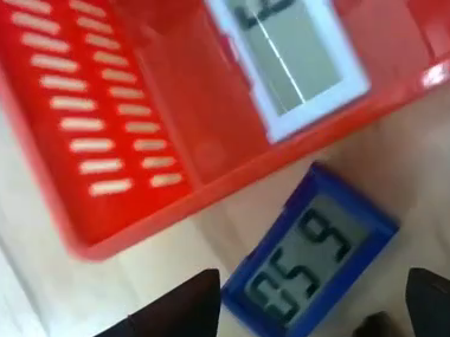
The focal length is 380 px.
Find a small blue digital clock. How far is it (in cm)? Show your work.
Pixel: (330, 232)
Edges: (249, 327), (358, 193)
Size in the image = √((358 − 249)² + (327 − 193)²) = 173 px
Physical size ≈ 6.0 cm
Depth = focal length × physical size / size in the image = 380 × 6.0 / 173 = 13.2 cm
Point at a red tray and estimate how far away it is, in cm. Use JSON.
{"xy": [120, 83], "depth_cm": 13.5}
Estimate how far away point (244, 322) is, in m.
0.14
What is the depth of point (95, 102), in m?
0.12
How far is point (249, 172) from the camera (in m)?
0.08
